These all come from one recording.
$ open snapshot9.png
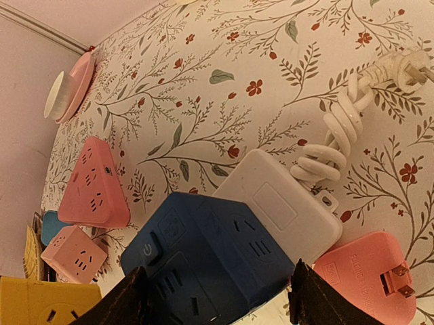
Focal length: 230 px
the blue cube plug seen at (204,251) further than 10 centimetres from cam Nope.
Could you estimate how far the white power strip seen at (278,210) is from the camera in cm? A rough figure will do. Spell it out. Thirteen centimetres.
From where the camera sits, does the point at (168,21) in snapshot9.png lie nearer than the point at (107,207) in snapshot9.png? Nope.
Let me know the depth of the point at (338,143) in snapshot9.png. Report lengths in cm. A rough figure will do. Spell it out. Twelve centimetres.
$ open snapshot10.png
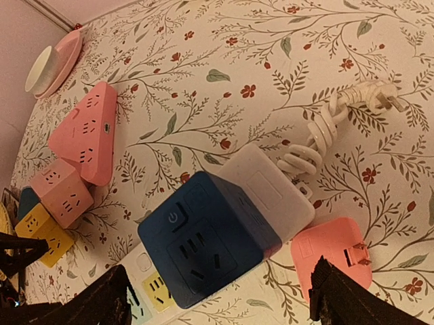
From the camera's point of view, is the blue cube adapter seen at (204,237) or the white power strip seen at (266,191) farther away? The white power strip.
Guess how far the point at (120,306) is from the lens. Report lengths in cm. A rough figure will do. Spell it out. Eight centimetres.
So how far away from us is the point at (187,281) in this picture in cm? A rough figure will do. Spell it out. Eleven centimetres.
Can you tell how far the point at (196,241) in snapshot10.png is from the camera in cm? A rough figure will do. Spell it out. Eleven centimetres.
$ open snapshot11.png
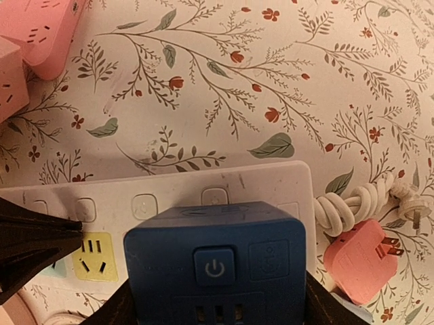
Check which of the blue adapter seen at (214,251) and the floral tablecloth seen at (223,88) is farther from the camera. The floral tablecloth.
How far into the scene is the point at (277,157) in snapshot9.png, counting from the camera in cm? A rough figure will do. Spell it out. Seventeen centimetres.
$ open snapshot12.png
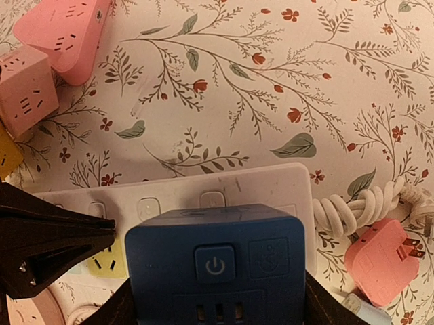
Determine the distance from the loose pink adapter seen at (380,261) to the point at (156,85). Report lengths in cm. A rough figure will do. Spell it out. Twenty-three centimetres.
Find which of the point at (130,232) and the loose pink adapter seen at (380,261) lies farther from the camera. The loose pink adapter seen at (380,261).
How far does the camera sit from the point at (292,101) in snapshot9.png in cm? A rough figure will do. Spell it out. Seventeen centimetres.
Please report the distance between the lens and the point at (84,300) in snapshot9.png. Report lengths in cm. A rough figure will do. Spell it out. Nine centimetres.
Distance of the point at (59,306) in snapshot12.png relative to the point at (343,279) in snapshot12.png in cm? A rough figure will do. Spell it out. Twenty-eight centimetres.
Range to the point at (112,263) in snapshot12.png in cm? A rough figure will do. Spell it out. Fourteen centimetres.
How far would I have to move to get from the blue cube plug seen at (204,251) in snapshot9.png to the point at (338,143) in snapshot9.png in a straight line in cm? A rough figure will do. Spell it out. Ten centimetres.
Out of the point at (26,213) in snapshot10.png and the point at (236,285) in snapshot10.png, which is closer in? The point at (236,285) in snapshot10.png.
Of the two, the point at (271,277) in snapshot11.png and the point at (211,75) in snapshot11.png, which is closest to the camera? The point at (271,277) in snapshot11.png.
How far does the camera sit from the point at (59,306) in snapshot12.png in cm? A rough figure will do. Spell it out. Seventeen centimetres.
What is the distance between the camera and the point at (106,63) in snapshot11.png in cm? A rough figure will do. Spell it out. Seventeen centimetres.
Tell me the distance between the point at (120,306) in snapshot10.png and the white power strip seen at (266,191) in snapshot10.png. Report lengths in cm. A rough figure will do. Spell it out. Twelve centimetres.
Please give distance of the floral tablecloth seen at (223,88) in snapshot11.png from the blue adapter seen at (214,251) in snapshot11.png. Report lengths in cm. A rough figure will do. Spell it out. Thirteen centimetres.
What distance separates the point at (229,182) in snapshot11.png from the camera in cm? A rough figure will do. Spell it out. Thirteen centimetres.
